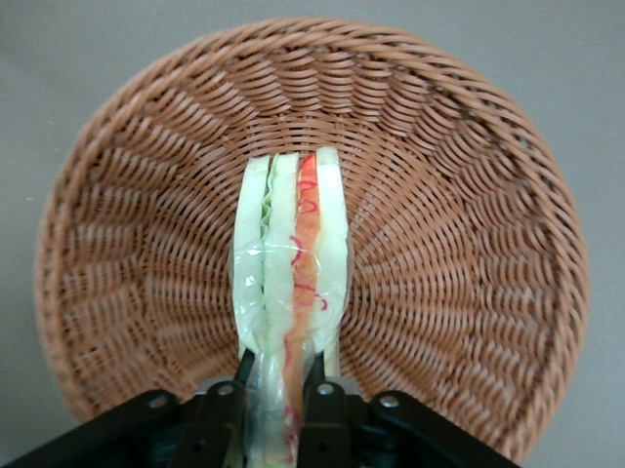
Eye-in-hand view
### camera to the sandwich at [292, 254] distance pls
15.2 cm

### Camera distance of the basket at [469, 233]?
23.4 cm

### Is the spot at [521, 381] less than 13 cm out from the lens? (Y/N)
N

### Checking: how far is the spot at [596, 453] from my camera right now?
27.0 cm

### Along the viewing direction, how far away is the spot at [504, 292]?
22.4 cm

